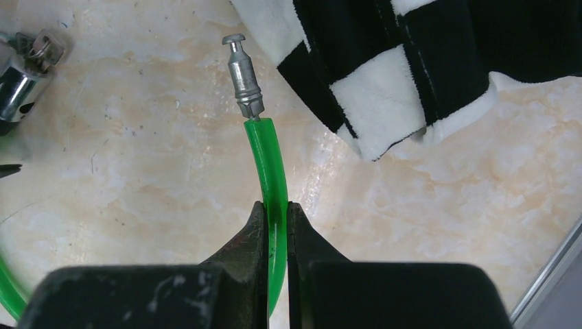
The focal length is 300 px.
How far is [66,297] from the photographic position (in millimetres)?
31

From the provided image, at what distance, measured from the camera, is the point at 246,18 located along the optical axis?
0.173m

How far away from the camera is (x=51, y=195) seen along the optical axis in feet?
0.742

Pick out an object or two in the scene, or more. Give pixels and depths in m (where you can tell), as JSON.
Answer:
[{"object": "green cable", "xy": [264, 158]}, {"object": "barrel", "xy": [17, 83], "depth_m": 0.182}]

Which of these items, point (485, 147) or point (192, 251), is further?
point (192, 251)

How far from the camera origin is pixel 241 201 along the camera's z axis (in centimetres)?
22.6

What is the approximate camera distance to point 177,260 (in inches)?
9.60

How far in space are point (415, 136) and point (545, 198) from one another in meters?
0.128

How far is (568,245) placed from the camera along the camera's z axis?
0.782 feet

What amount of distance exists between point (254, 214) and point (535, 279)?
26.7 cm

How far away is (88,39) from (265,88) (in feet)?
0.387

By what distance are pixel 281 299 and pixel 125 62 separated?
218mm

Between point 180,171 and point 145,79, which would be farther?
point 180,171

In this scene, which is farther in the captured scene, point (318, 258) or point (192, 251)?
point (192, 251)

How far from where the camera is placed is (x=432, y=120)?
0.161 meters

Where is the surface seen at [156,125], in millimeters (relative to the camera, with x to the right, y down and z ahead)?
(-95, -29, 208)

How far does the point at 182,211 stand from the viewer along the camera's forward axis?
229 mm

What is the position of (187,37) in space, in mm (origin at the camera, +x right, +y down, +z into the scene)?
(-67, -83, 189)
